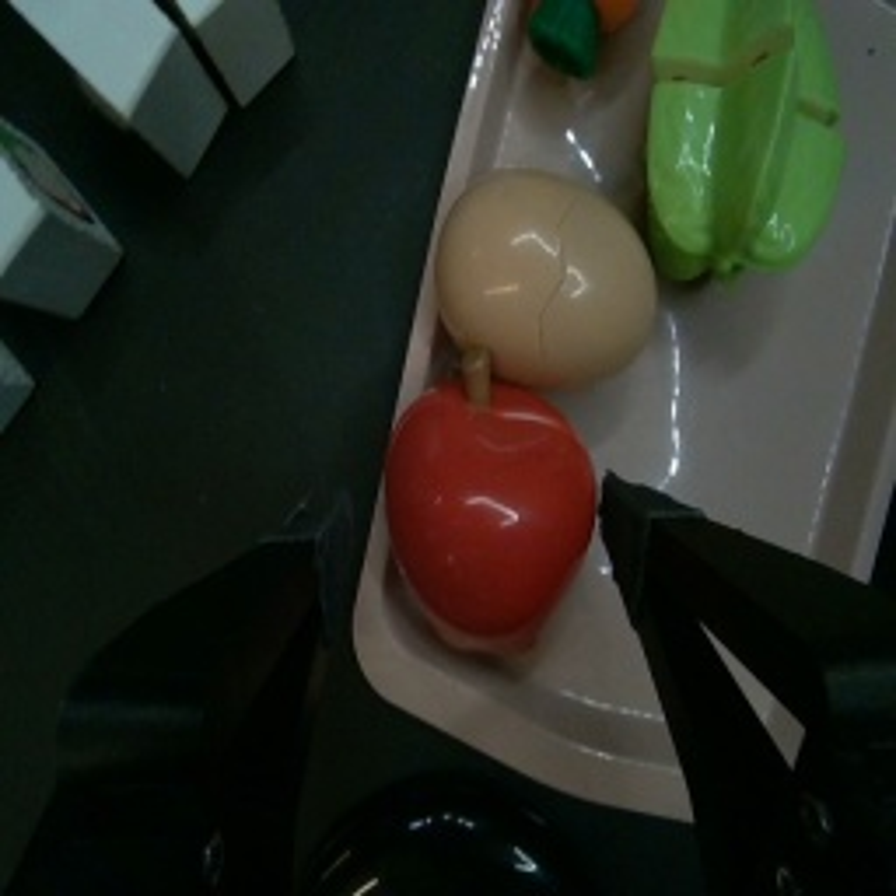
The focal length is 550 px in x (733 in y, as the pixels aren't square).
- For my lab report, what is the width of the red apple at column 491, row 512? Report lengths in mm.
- 51 mm
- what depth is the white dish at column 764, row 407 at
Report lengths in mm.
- 181 mm
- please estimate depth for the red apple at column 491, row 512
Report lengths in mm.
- 131 mm
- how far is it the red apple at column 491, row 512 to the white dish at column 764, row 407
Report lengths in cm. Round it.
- 11 cm
